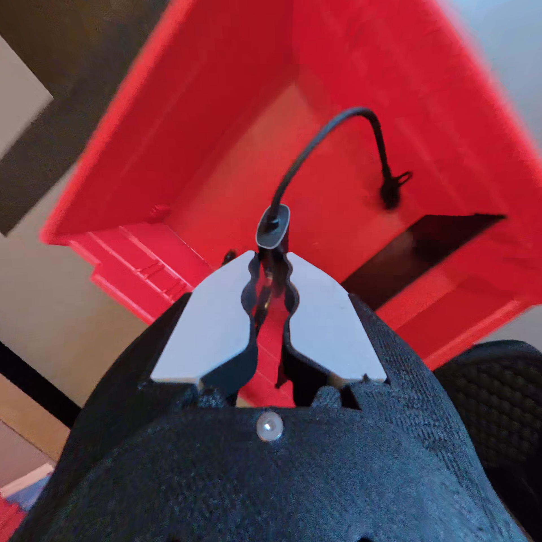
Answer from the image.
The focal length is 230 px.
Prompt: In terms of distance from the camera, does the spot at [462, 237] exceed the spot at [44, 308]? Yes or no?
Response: no

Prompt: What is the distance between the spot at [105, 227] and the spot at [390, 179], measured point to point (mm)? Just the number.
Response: 231

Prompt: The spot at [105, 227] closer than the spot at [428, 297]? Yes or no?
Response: yes

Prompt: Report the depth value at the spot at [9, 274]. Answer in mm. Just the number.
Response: 256

